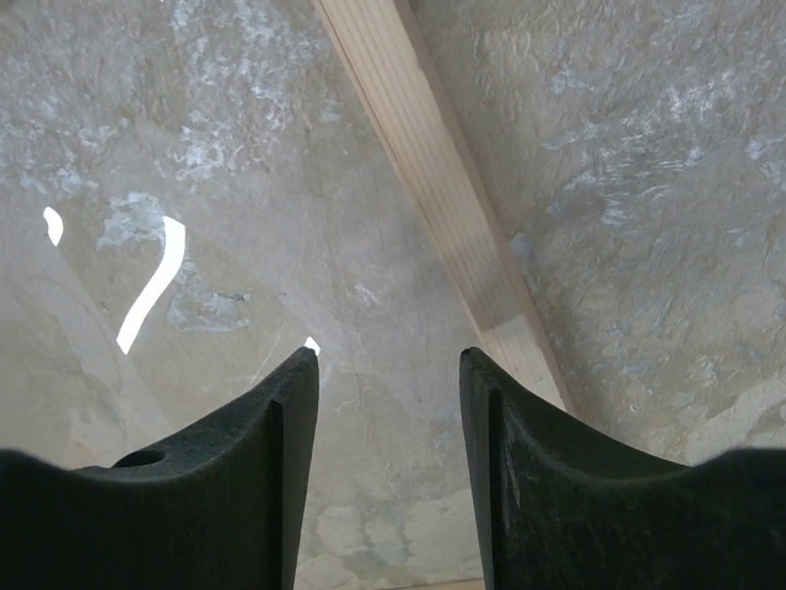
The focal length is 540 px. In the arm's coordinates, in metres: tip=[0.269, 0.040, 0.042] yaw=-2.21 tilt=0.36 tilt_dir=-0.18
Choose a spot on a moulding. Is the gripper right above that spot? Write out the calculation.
Moulding: at (441, 184)
Going straight down, the gripper lands at: (406, 293)
Error right in the picture ≈ 0.011 m
Error up in the picture ≈ 0.043 m
Picture right, in the arm's axes = (cos(yaw), sin(yaw)) = (cos(-2.21), sin(-2.21)) = (-0.597, -0.803)
Picture up, in the arm's axes = (-sin(yaw), cos(yaw)) = (0.803, -0.597)
Move = error right · picture right + error up · picture up = 0.011 · (-0.597, -0.803) + 0.043 · (0.803, -0.597) = (0.028, -0.035) m
Goal = tip + move = (0.269, 0.040) + (0.028, -0.035) = (0.297, 0.005) m
Distance to move = √(0.028² + (-0.035)²) = 0.045 m
Lined up (within 0.02 m)? 0.045 ≥ 0.02, so no
